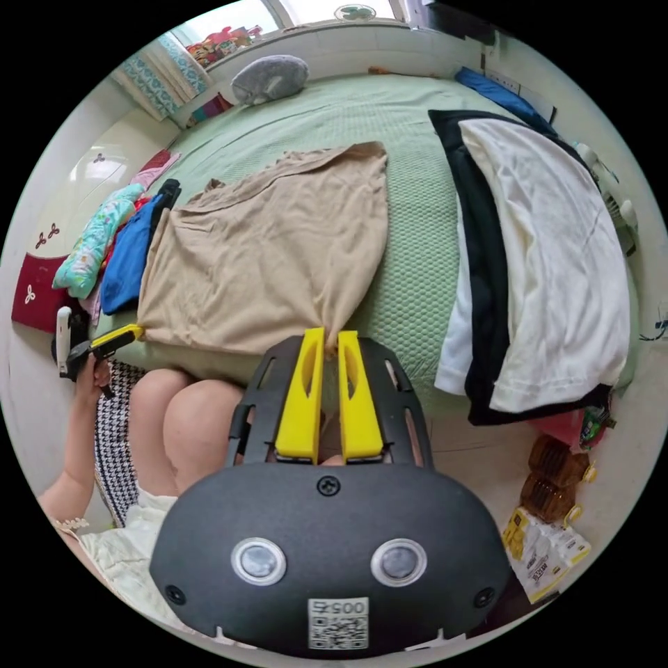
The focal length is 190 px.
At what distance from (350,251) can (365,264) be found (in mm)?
26

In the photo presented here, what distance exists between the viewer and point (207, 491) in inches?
1.53

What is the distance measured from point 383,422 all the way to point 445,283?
0.569 ft

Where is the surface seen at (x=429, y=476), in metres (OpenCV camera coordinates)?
(0.028, 0.041, 0.045)

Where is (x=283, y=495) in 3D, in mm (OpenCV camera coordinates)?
(-15, 43, 41)

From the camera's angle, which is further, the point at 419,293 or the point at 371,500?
the point at 419,293

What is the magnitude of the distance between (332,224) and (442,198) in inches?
5.90

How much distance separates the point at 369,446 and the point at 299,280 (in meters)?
0.184

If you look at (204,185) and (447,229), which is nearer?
(447,229)

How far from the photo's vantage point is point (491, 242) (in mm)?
123

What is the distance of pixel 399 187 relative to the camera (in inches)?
8.07

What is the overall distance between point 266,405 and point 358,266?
161mm

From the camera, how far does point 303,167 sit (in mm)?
241

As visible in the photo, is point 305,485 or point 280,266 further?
point 280,266

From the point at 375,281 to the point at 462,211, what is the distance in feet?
0.401

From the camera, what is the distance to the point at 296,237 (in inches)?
8.62

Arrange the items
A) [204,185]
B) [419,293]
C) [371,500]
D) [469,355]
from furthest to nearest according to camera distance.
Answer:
[204,185]
[419,293]
[469,355]
[371,500]

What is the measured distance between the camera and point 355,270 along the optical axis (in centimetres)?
18.7

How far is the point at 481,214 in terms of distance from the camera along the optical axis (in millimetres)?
127

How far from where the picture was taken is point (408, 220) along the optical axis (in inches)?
7.82

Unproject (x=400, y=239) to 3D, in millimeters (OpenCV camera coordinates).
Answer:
(72, -110, 196)

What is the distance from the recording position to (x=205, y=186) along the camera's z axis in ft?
0.985

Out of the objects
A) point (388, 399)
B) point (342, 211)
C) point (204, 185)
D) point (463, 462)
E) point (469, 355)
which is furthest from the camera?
point (463, 462)
